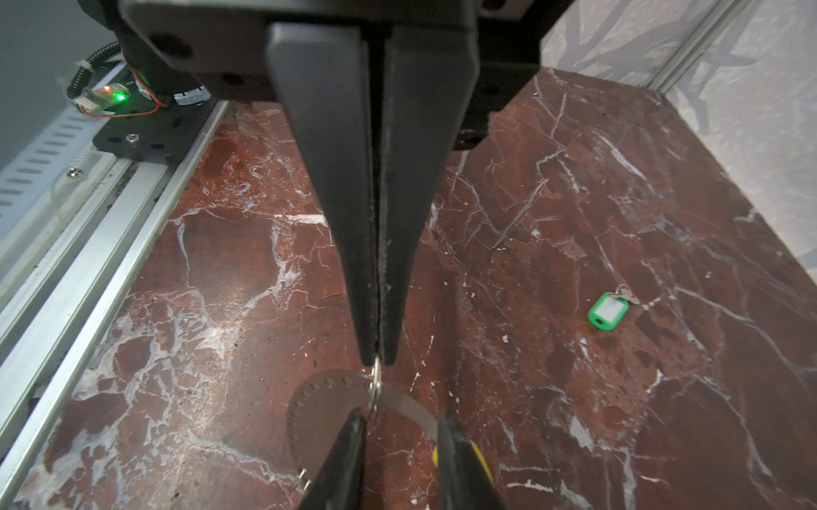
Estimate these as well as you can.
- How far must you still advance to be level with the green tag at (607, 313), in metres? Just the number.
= 0.149
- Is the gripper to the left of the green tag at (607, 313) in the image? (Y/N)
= Y
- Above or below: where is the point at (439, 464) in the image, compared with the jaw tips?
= below
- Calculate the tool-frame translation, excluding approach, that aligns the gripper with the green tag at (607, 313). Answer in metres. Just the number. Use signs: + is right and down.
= (0.194, 0.074)
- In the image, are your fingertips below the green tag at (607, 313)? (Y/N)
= Y
